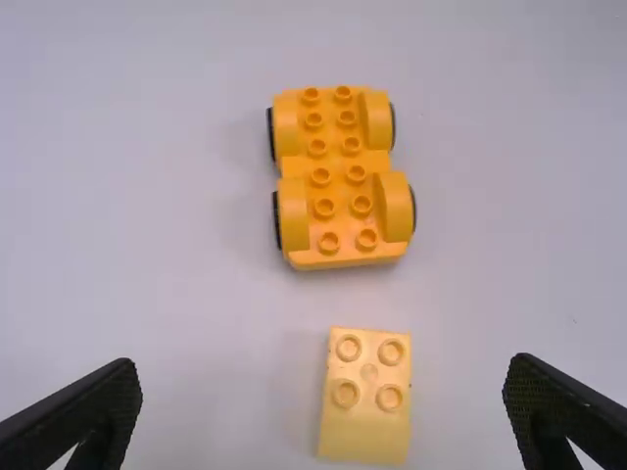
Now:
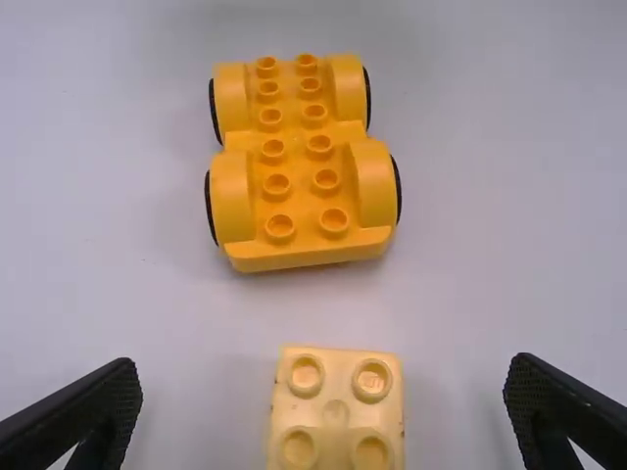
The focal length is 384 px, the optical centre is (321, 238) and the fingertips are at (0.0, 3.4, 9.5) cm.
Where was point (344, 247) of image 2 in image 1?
[374, 257]
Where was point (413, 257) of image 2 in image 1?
[422, 258]
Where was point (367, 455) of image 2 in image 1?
[388, 398]
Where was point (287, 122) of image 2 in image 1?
[330, 151]
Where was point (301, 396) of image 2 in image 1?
[346, 360]
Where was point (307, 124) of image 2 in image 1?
[345, 153]
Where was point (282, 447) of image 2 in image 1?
[335, 392]
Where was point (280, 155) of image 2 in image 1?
[327, 181]
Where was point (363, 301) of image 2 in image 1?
[384, 292]
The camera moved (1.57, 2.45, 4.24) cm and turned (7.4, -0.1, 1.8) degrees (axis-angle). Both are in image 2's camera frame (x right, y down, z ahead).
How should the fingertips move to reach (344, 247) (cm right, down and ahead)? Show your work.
In image 1: (374, 257)
Lens distortion: small
With the camera's turn undone = (374, 257) rotated by (-7.4, 0.1, -1.8) degrees = (377, 306)
Shift in y = 306 - 247 = 59 px
Pixels from centre = 306 - 238 = 68 px
Depth = (focal length · move down - pixels from centre · move ahead) / shift = (384 · 2.45 - 68 · 4.24) / 59 = (940.8 - 288.32) / 59 = 652.48 / 59 = 11.1 cm
Right of the camera = (x - centre x) · depth / focal length = (344 - 321) · 11.1 / 384 = 0.7 cm
Down from the camera = (y - centre y) · depth / focal length = (247 - 238) · 11.1 / 384 = 0.3 cm
From the fingertips = (right, down, depth) - fingertips = (0.7, 0.3, 11.1) - (0.0, 3.4, 9.5) = (0.7, -3.1, 1.6) cm
Would closing now pinch that exact spot? no
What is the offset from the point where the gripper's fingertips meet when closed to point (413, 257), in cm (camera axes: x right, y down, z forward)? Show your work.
In image 1: (422, 258)
Lens distortion: small
With the camera's turn undone = (422, 258) rotated by (-7.4, 0.1, -1.8) degrees = (426, 305)
Shift in y = 305 - 257 = 48 px
Pixels from centre = 305 - 238 = 67 px
Depth = (focal length · move down - pixels from centre · move ahead) / shift = (384 · 2.45 - 67 · 4.24) / 48 = (940.8 - 284.08) / 48 = 656.72 / 48 = 13.7 cm
Right of the camera = (x - centre x) · depth / focal length = (413 - 321) · 13.7 / 384 = 3.3 cm
Down from the camera = (y - centre y) · depth / focal length = (257 - 238) · 13.7 / 384 = 0.7 cm
From the fingertips = (right, down, depth) - fingertips = (3.3, 0.7, 13.7) - (0.0, 3.4, 9.5) = (3.3, -2.7, 4.2) cm
Would closing now pinch that exact spot? no
